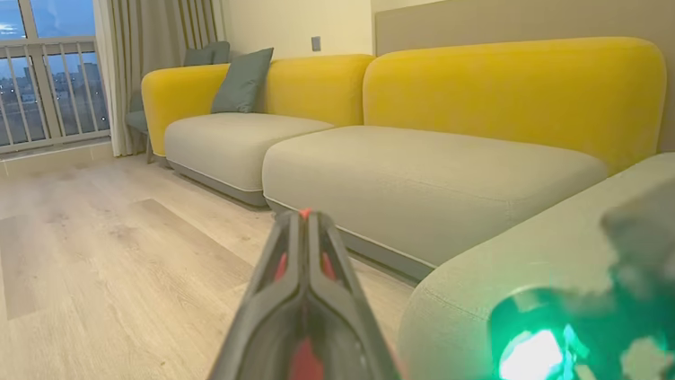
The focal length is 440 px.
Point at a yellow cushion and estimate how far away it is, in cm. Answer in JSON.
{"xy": [565, 93], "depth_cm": 143.9}
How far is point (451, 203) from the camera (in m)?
1.146
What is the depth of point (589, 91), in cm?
137.9
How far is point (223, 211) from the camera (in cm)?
214.2
